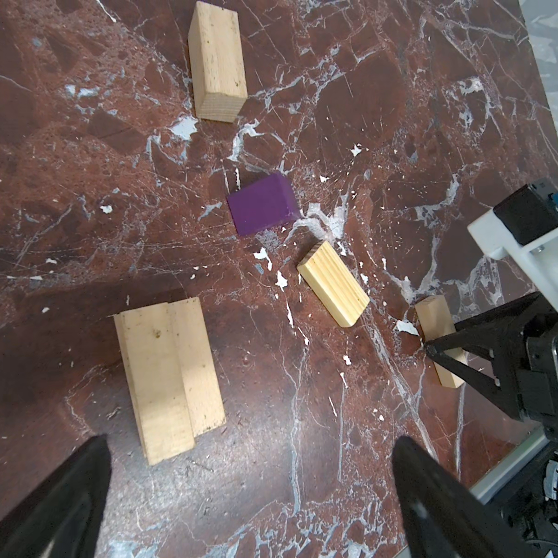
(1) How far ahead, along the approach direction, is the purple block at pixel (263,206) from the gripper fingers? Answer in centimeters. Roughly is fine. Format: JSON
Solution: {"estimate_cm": 16}
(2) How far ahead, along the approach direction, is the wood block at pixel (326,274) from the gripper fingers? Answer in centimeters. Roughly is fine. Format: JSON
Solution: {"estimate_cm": 15}
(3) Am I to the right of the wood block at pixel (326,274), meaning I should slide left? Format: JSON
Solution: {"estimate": false}
